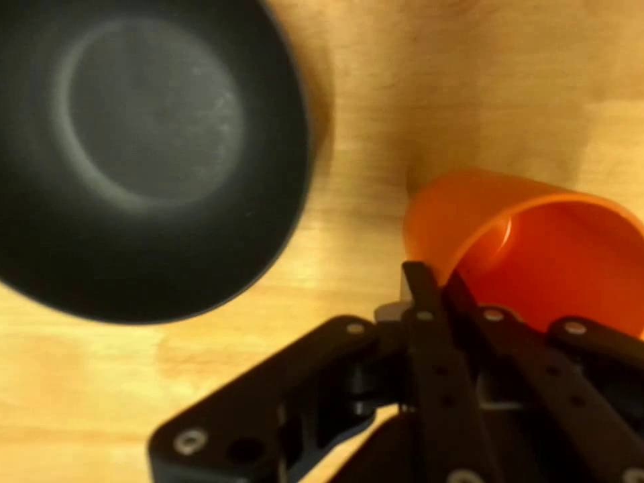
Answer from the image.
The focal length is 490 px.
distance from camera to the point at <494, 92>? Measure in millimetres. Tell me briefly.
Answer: The point at <494, 92> appears at a camera distance of 245 mm.
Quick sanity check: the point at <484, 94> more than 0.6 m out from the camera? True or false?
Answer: false
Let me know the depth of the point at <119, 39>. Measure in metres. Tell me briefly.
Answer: From where the picture was taken, the point at <119, 39> is about 0.247 m away.
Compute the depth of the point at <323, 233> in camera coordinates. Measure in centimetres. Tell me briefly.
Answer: The camera is separated from the point at <323, 233> by 28.1 cm.
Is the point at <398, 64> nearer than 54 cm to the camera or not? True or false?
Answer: true
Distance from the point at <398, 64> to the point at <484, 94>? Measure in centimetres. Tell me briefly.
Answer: The distance of the point at <484, 94> from the point at <398, 64> is about 4.6 cm.
